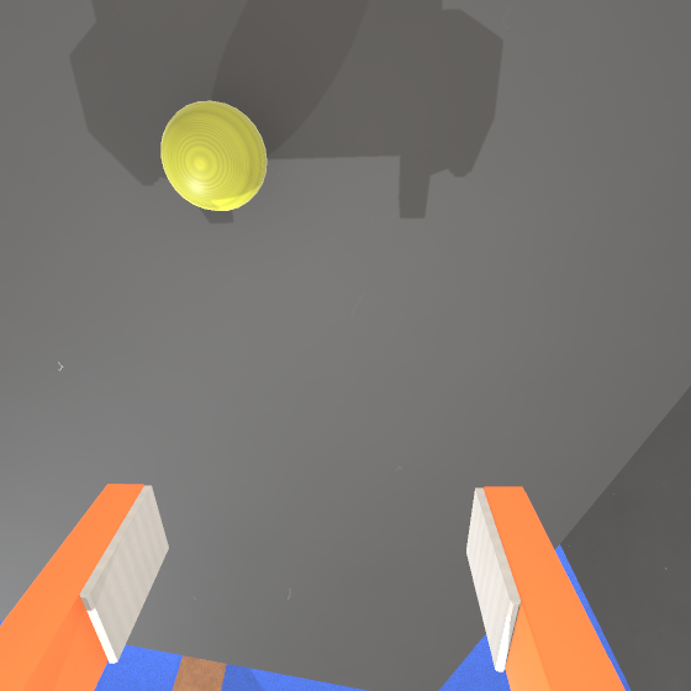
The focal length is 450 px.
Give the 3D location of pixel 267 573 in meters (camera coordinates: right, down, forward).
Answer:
(-0.055, 0.160, 0.315)

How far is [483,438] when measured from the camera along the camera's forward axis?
259 millimetres

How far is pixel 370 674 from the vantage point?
0.374 metres

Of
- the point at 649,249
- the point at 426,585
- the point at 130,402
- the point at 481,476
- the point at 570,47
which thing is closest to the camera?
the point at 570,47

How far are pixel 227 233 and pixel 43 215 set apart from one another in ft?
0.270

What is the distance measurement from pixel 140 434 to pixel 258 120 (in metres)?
0.182

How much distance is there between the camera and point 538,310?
0.221 meters

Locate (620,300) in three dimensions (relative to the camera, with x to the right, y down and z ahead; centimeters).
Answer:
(13.4, -2.2, 21.9)

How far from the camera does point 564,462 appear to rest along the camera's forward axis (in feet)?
0.874

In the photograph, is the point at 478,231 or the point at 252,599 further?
the point at 252,599

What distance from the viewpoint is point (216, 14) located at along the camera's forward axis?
167 mm

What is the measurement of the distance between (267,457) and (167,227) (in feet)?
0.457

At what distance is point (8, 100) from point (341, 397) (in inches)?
7.72

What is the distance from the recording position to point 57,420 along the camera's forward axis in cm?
25.5

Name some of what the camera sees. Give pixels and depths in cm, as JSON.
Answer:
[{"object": "ball", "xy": [214, 156], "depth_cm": 15.4}]

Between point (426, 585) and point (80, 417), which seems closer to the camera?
point (80, 417)

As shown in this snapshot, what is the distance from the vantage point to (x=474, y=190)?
7.70 inches

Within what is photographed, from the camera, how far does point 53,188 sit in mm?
196
